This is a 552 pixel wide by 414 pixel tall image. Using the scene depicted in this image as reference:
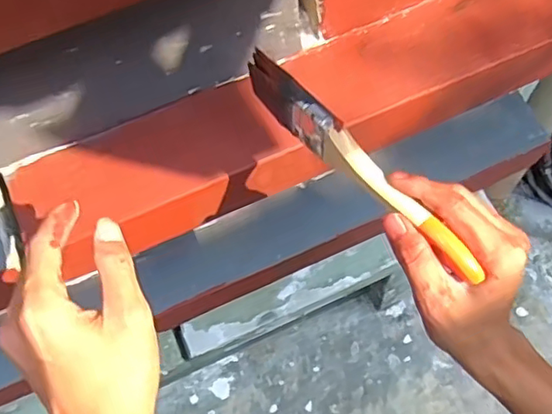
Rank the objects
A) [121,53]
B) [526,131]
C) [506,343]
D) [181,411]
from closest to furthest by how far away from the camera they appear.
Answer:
[506,343], [121,53], [526,131], [181,411]

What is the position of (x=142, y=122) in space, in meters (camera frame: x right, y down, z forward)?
(-0.112, -0.071, 0.487)

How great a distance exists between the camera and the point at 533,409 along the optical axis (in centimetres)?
36.3

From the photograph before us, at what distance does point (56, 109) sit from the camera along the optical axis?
0.456 metres

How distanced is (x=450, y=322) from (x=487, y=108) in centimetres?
51.5

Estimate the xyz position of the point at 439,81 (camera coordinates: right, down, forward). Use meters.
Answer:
(0.145, -0.112, 0.494)

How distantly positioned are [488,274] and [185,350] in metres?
0.755

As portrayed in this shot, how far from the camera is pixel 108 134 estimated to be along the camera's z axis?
49.1 centimetres

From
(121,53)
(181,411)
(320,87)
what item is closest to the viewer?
(121,53)

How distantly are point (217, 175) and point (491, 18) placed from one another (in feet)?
0.939

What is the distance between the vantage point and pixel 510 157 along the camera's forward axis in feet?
2.578

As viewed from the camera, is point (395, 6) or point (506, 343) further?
point (395, 6)

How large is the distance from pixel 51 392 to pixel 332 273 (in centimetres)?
72.9

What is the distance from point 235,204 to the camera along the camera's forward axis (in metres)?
0.527

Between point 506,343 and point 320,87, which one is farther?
point 320,87

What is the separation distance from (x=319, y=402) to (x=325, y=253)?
0.824m

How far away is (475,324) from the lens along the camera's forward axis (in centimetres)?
34.5

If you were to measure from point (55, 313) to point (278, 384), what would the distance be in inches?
47.25

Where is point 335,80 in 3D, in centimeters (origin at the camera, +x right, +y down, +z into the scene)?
(5.2, -11.0, 49.2)

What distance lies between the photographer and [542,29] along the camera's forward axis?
0.500m

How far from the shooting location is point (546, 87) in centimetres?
93.9

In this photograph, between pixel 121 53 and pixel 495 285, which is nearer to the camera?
pixel 495 285

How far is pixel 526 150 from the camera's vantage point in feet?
2.541
